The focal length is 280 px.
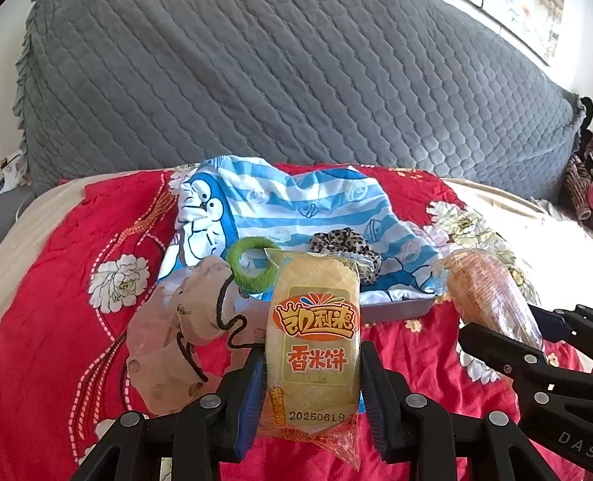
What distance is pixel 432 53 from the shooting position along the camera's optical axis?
22.02 inches

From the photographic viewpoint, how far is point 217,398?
73mm

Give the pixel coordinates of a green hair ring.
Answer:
(251, 265)

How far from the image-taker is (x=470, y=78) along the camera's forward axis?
60.3 cm

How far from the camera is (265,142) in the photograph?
622 mm

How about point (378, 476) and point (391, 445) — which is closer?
point (391, 445)

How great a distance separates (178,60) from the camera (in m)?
0.48

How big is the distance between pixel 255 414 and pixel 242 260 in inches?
10.74

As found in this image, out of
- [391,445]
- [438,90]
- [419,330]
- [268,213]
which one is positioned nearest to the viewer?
[391,445]

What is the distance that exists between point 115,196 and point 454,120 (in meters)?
0.87

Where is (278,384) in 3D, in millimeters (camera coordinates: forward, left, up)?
(95, 7, -54)

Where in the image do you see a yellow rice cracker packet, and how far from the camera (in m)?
(314,337), 0.104 m

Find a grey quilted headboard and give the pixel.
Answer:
[276,72]

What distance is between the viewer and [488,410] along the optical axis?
0.657 feet

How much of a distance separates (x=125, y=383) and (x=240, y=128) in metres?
0.55

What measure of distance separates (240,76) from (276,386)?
61.7 centimetres

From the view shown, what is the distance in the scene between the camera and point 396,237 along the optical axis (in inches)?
14.31

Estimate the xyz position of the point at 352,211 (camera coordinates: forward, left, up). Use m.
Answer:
(0.427, -0.087, 0.047)

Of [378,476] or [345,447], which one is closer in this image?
[345,447]

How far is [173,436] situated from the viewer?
0.06m
